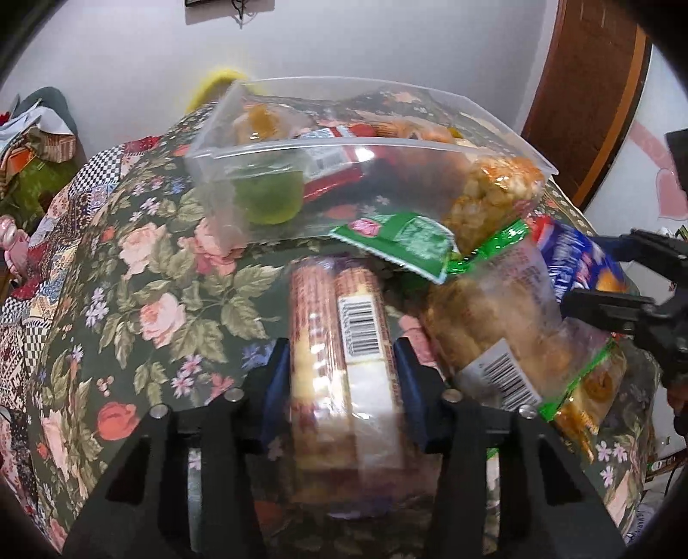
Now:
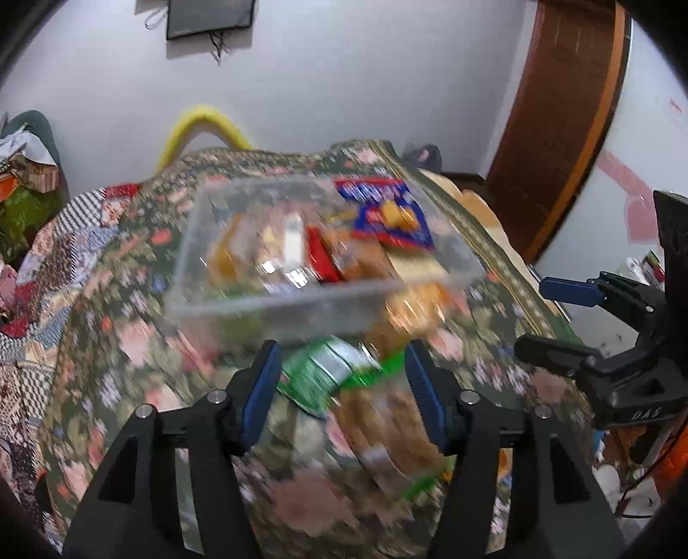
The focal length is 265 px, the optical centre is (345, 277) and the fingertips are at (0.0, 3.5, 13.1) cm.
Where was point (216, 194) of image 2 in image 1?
[249, 85]
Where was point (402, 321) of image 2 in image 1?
[500, 182]
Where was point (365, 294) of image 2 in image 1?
[442, 154]
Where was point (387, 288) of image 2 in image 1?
[469, 150]
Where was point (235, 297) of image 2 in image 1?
[275, 141]
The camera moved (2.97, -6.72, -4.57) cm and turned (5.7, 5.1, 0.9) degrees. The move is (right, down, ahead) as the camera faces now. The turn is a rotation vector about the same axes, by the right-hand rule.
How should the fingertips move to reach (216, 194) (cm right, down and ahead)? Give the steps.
Same point in image 1: (249, 85)
Lens distortion: too large to triangulate
Depth by eye ≈ 24.1 cm
Right of the camera ≈ -13.4 cm
Down from the camera ≈ -8.7 cm
From the fingertips = (right, down, depth) − fingertips = (-13.4, -8.7, 24.1) − (0.0, 3.5, 13.1) = (-13.4, -12.2, 11.0) cm
Between the fingers? no
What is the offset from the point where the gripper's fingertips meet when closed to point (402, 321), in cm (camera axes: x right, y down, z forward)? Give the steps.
Same point in image 1: (500, 182)
Lens distortion: too large to triangulate
Depth by eye ≈ 16.5 cm
Right of the camera = (x − centre x) × depth / focal length = (402 − 345) × 16.5 / 265 = 3.5 cm
Down from the camera = (y − centre y) × depth / focal length = (321 − 277) × 16.5 / 265 = 2.7 cm
From the fingertips = (right, down, depth) − fingertips = (3.5, 2.7, 16.5) − (0.0, 3.5, 13.1) = (3.5, -0.8, 3.4) cm
Between the fingers? no
